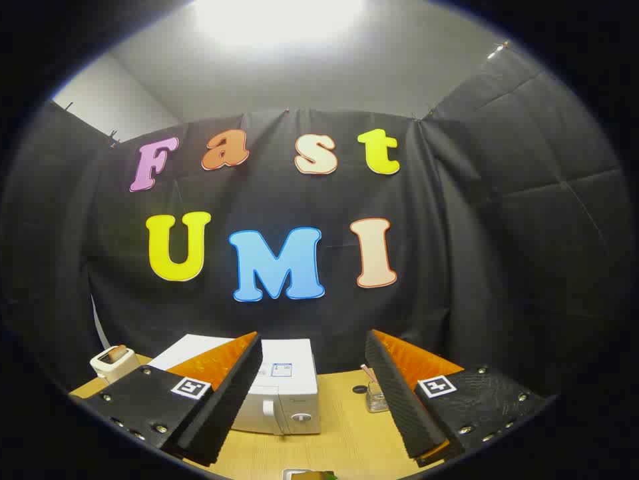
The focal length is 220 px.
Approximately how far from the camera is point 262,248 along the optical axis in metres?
0.796

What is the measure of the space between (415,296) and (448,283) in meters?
0.154

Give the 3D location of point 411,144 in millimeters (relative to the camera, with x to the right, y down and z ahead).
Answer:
(446, -540, 905)

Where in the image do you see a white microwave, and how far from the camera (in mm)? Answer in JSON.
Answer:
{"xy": [284, 390], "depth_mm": 317}

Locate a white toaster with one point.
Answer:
(112, 362)

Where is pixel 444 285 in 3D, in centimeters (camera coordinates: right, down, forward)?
(49.9, 20.2, 74.7)

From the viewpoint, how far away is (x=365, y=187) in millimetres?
876

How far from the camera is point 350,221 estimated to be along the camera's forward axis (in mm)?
842

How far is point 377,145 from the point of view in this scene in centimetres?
91.6

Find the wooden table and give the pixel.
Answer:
(345, 433)

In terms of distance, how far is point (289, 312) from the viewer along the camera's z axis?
2.524 ft

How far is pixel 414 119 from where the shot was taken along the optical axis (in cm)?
93.3

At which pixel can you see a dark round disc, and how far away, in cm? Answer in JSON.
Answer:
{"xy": [359, 389], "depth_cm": 57.6}

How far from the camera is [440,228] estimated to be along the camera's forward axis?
78.6cm

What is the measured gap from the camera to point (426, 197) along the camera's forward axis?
0.837 metres

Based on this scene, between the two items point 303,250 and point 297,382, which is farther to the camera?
point 303,250

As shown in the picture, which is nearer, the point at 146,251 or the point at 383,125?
the point at 146,251

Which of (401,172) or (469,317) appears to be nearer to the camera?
(469,317)

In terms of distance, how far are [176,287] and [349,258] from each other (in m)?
0.714

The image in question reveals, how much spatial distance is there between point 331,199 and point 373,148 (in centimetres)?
36.8

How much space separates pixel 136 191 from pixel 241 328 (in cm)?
90.4
